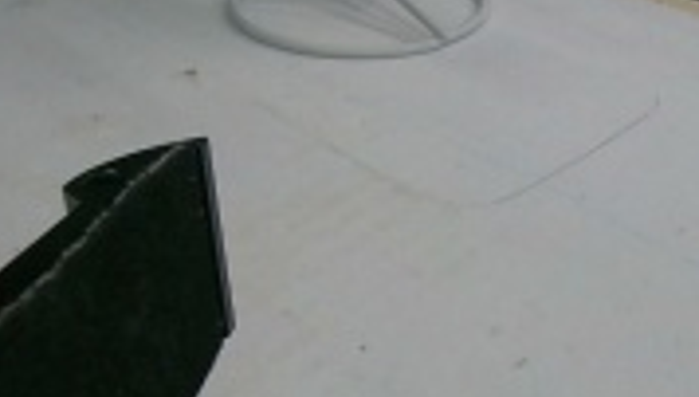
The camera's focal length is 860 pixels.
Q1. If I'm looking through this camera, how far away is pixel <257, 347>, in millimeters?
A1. Approx. 252mm

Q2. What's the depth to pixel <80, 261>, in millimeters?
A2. Approx. 71mm

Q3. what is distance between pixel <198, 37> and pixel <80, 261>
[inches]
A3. Approx. 14.8in

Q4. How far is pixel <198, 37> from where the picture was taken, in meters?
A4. Approx. 0.435m

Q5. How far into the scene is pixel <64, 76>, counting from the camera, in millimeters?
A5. Approx. 399mm

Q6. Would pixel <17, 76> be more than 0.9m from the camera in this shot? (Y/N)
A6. N

